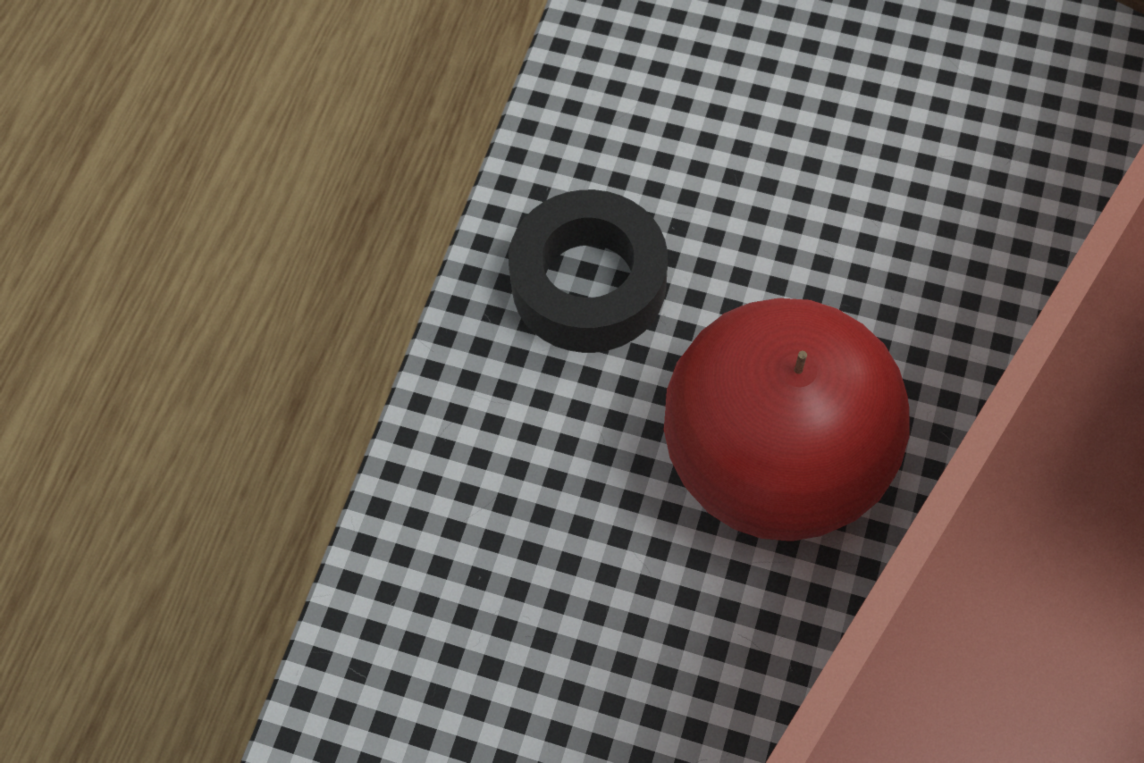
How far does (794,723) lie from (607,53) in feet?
1.020

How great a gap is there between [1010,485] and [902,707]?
0.277 feet

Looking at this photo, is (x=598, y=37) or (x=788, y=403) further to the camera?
(x=598, y=37)

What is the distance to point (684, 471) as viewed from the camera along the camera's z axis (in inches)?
17.02

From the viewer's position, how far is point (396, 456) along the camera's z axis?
0.480 meters

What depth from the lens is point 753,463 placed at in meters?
0.411

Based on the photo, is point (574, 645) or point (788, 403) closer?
point (788, 403)

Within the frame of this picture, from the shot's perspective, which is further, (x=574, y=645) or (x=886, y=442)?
(x=574, y=645)

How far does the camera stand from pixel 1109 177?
1.707 feet

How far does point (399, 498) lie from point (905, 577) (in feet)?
0.642

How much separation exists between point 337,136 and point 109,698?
52.2 cm

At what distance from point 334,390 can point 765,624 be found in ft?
2.485

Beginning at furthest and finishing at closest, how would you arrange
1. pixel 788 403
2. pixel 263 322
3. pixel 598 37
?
pixel 263 322 > pixel 598 37 > pixel 788 403

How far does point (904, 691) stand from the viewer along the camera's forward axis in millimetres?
439

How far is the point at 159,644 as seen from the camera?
1074 millimetres

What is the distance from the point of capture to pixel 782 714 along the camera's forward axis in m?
0.440

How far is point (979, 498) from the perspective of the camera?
0.465m

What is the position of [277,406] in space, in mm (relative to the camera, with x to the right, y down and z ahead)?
(-241, 20, 1156)

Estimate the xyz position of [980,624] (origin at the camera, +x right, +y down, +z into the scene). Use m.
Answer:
(0.129, 0.077, 0.447)

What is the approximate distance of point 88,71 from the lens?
4.289 feet

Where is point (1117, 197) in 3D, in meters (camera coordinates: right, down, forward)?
(0.145, -0.049, 0.377)

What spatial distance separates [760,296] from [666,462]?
72mm

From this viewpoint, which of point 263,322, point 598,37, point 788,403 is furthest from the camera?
point 263,322
